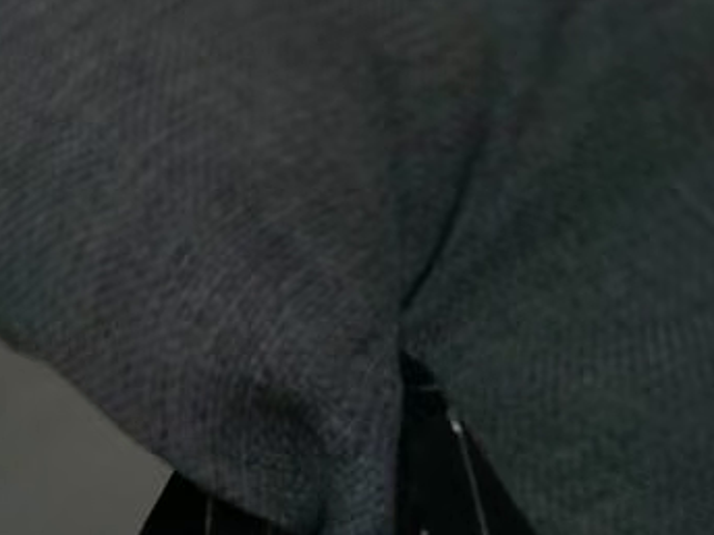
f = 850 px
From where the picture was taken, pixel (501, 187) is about 11.5 centimetres away.
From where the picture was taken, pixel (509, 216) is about 11.4 centimetres away.
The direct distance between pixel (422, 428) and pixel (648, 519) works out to 3.1 centimetres.
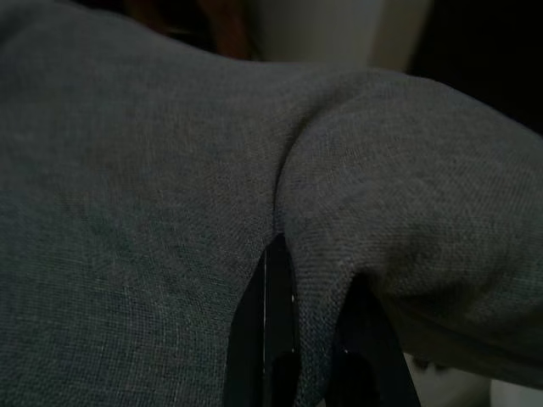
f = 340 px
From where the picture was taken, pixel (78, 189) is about 11.9 centimetres away.
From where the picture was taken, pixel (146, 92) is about 14.1 centimetres away.
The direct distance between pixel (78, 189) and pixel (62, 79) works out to 6.4 centimetres.
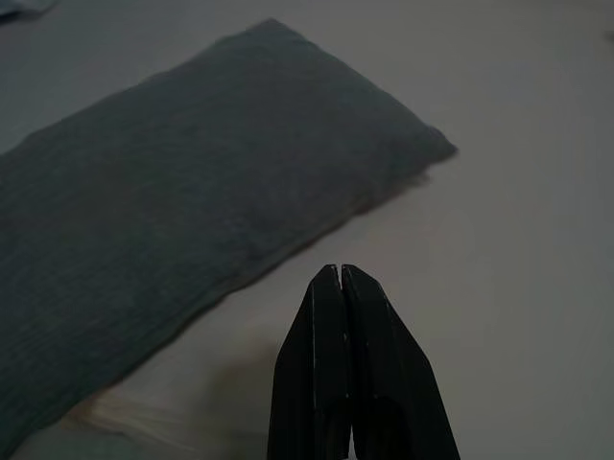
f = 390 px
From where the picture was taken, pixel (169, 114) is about 32.4 centimetres away.
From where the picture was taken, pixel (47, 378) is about 22.9 centimetres away.
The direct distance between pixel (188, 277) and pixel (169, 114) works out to 14.6 centimetres.
